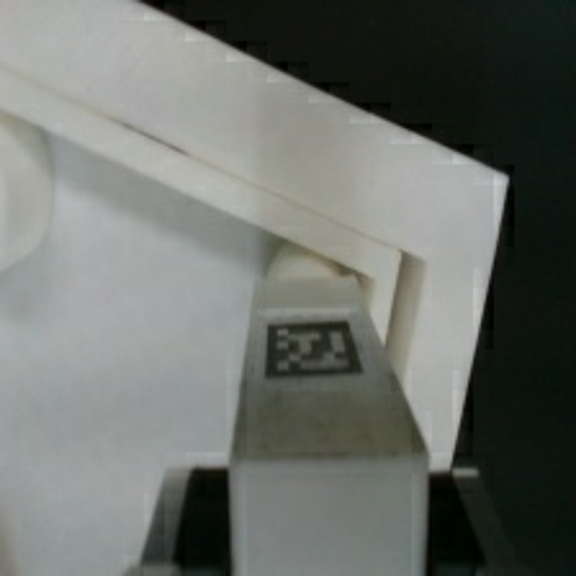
<question>Which is closer: the point at [245, 155], the point at [374, 461]?
[A] the point at [374, 461]
[B] the point at [245, 155]</question>
<answer>[A]</answer>
<question>Quick check: how far is the point at [199, 45] from the point at [245, 155]? (Unit: cm)</question>
<answer>2.2 cm</answer>
<question>What's the camera's distance to the point at [474, 57]?
[A] 14.3 cm
[B] 6.6 cm</question>
<answer>[A]</answer>
